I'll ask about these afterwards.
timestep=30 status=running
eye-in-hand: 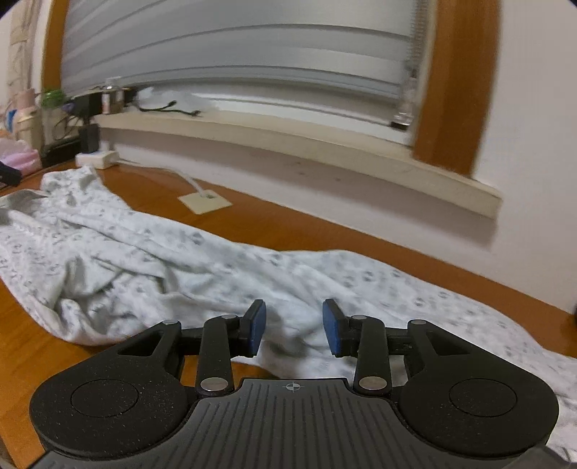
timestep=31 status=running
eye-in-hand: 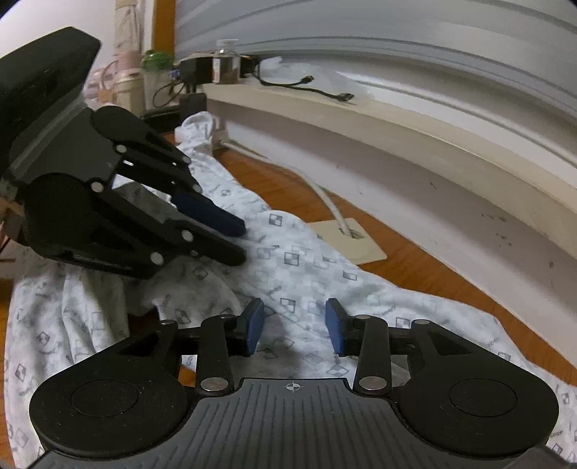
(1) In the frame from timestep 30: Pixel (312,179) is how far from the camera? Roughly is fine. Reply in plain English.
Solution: The z-distance from the camera to pixel (312,179) is 14 inches.
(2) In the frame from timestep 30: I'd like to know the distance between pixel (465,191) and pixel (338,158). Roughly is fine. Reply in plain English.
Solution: As the crow flies, pixel (465,191) to pixel (338,158) is 6 inches.
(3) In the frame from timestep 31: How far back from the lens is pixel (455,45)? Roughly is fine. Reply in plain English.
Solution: Pixel (455,45) is at a depth of 8 inches.
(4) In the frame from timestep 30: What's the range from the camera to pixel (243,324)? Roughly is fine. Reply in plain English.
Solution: The photo places pixel (243,324) at a depth of 4 inches.
